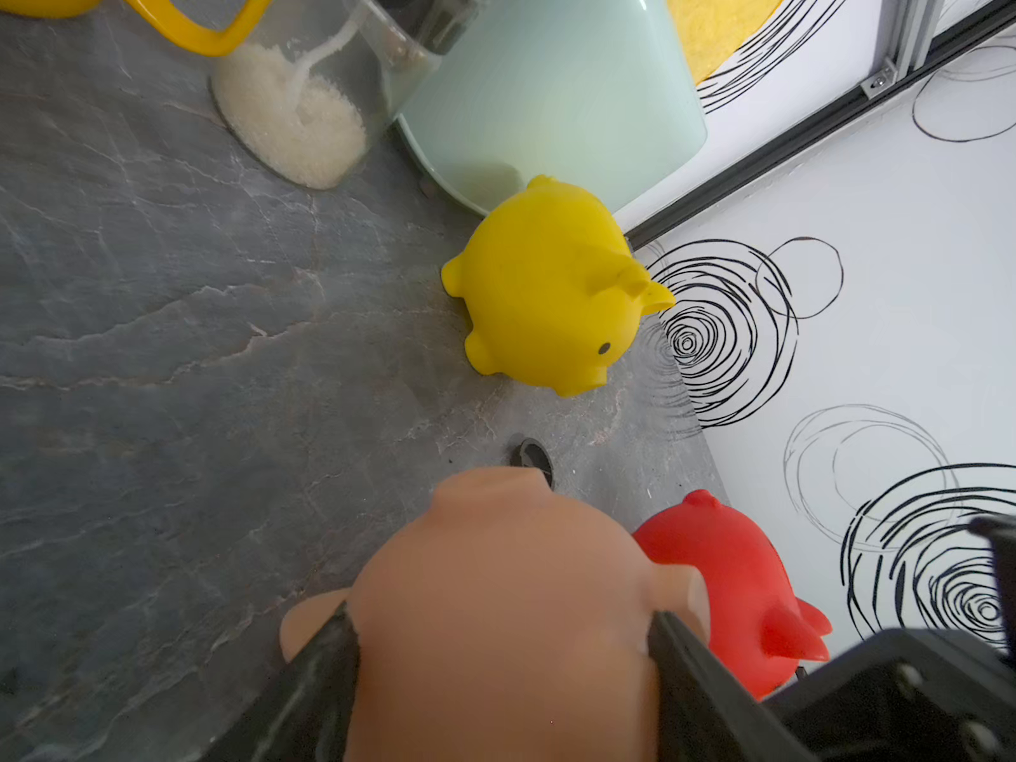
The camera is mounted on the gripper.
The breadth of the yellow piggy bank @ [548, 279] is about 10.7 cm.
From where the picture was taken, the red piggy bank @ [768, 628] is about 24.2 cm away.
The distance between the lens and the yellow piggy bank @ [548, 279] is 22.3 cm.
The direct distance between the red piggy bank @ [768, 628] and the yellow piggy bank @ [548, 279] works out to 22.2 cm.
